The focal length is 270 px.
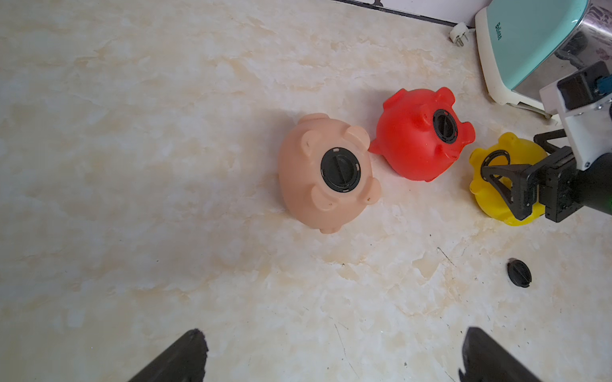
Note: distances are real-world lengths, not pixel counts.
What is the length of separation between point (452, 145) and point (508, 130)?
0.285m

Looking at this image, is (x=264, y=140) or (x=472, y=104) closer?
(x=264, y=140)

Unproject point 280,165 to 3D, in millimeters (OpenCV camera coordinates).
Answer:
(-25, -25, 284)

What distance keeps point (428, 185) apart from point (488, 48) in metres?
0.358

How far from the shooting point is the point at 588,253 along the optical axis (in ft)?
1.350

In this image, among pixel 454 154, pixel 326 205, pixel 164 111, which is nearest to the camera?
pixel 326 205

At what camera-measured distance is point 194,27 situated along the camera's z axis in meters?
0.418

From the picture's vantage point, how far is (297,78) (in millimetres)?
422

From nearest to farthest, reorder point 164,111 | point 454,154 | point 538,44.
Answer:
1. point 454,154
2. point 164,111
3. point 538,44

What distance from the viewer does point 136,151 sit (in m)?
0.330

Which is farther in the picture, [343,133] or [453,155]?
[453,155]

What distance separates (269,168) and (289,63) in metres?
0.180

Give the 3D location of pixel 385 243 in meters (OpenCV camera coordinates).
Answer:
(0.107, 0.066, 0.346)

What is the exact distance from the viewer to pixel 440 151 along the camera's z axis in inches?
12.21

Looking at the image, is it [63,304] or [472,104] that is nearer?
[63,304]

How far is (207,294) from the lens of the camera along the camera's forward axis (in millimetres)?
287

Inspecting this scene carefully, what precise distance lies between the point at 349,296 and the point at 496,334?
0.210 m

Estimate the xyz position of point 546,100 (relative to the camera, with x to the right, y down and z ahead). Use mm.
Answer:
(258, -91, 263)

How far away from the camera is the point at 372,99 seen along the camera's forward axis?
440 millimetres

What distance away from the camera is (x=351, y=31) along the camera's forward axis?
49.3cm

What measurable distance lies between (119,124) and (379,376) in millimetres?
402

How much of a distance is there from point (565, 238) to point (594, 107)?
0.936ft

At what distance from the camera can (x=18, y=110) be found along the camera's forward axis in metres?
0.323
